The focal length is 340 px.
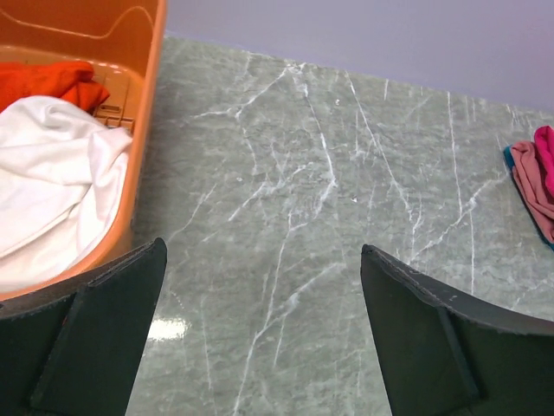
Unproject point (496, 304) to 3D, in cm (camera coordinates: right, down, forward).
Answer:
(33.0, 14.1, 50.1)

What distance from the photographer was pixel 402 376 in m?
0.10

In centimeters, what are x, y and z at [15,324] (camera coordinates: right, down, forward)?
(-5.0, 2.2, 6.5)

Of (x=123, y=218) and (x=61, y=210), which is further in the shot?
(x=61, y=210)

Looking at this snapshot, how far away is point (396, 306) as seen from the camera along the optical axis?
10.6 cm

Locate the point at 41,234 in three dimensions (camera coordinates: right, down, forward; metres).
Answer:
(-0.208, 0.021, 0.298)

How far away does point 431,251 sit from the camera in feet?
1.68

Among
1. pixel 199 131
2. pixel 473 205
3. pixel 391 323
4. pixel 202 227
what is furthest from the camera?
pixel 473 205

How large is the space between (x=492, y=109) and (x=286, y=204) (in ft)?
1.85

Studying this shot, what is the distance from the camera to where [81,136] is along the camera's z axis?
1.125 feet

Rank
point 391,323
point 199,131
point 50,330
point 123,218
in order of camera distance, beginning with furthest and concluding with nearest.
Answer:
point 199,131
point 123,218
point 391,323
point 50,330

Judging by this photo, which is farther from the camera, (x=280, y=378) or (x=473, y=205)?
(x=473, y=205)

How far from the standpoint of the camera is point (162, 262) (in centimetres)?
14.4

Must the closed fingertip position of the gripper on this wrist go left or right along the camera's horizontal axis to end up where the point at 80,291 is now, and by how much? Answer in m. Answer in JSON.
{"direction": "left", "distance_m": 0.045}

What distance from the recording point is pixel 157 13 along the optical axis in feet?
1.11

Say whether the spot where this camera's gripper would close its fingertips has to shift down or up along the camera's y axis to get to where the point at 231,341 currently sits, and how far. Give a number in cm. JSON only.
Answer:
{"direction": "down", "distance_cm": 12.9}

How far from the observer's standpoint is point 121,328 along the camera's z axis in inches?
4.26

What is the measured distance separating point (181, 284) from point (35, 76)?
29.0 cm

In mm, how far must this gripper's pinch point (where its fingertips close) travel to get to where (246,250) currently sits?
287

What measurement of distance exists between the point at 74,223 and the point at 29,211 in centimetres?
3.8

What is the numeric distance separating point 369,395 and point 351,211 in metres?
0.24

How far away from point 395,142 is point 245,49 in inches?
12.40

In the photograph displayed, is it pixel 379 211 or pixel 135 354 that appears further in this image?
pixel 379 211

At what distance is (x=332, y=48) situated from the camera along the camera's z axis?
619 mm

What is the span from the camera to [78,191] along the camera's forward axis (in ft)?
1.05

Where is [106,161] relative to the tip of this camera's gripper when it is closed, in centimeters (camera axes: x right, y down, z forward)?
(-14.4, -6.1, 14.8)
